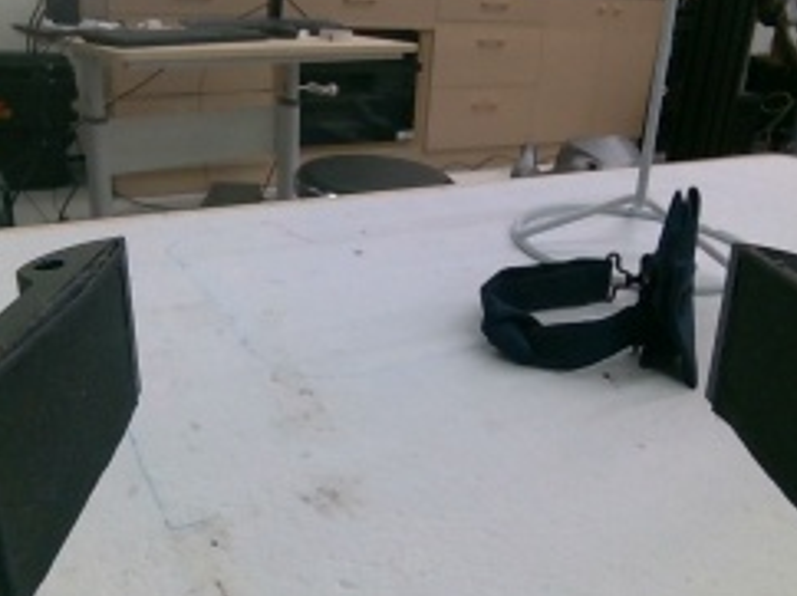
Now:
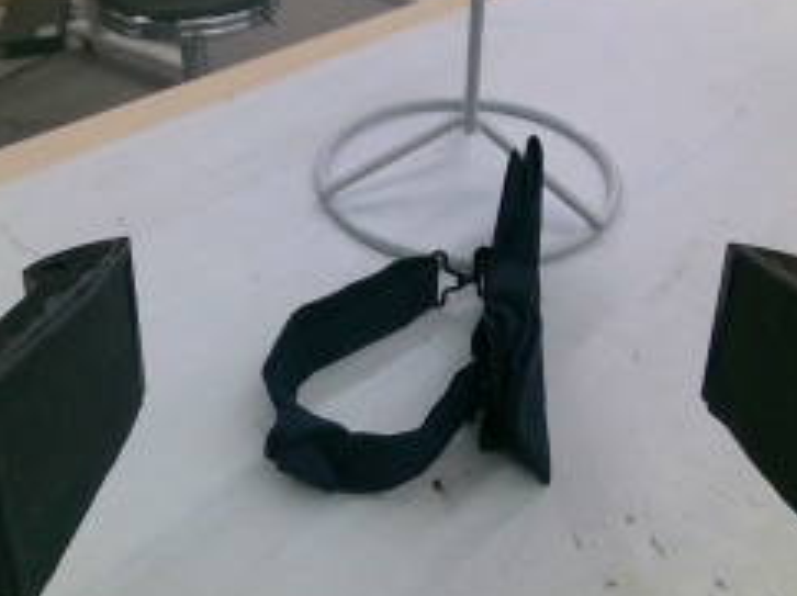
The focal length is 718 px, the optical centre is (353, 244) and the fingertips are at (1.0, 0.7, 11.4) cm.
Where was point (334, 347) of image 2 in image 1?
[527, 299]
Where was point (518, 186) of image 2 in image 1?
[680, 215]
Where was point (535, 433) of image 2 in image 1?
[686, 342]
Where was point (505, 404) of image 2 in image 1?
[667, 319]
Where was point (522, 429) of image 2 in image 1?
[679, 334]
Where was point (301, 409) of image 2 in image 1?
[506, 305]
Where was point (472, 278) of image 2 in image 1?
[638, 277]
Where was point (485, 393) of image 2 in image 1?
[647, 328]
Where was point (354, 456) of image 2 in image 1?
[544, 342]
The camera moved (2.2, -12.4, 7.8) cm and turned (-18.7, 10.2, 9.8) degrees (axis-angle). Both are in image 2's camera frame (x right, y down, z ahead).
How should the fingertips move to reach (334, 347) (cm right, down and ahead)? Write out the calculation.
Match in image 1: (527, 299)
Lens distortion: small
With the camera's turn undone = (527, 299) rotated by (18.7, -10.2, -9.8) degrees = (386, 43)
Shift in y = 43 - 347 = -304 px
Pixels from centre = 43 - 244 = -201 px
Depth = (focal length * move down - pixels from centre * move ahead) / shift = (718 * (-12.4) - (-201) * 7.8) / (-304) = (-8903.2 - (-1567.8)) / (-304) = -7335.4 / (-304) = 24.1 cm
Right of the camera = (x - centre x) * depth / focal length = (334 - 353) * 24.1 / 718 = -0.6 cm
Down from the camera = (y - centre y) * depth / focal length = (347 - 244) * 24.1 / 718 = 3.5 cm
Offset = (right, down, depth) - fingertips = (-0.6, 3.5, 24.1) - (1.0, 0.7, 11.4) = (-1.6, 2.8, 12.7) cm
Would closing now pinch that exact spot? no
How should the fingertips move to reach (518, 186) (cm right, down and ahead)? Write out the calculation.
Match in image 1: (680, 215)
Lens distortion: small
With the camera's turn undone = (680, 215) rotated by (18.7, -10.2, -9.8) degrees = (525, -69)
Shift in y = -69 - 186 = -255 px
Pixels from centre = -69 - 244 = -313 px
Depth = (focal length * move down - pixels from centre * move ahead) / shift = (718 * (-12.4) - (-313) * 7.8) / (-255) = (-8903.2 - (-2441.4)) / (-255) = -6461.8 / (-255) = 25.3 cm
Right of the camera = (x - centre x) * depth / focal length = (518 - 353) * 25.3 / 718 = 5.8 cm
Down from the camera = (y - centre y) * depth / focal length = (186 - 244) * 25.3 / 718 = -2.0 cm
Offset = (right, down, depth) - fingertips = (5.8, -2.0, 25.3) - (1.0, 0.7, 11.4) = (4.8, -2.7, 13.9) cm
Would closing now pinch that exact spot? no
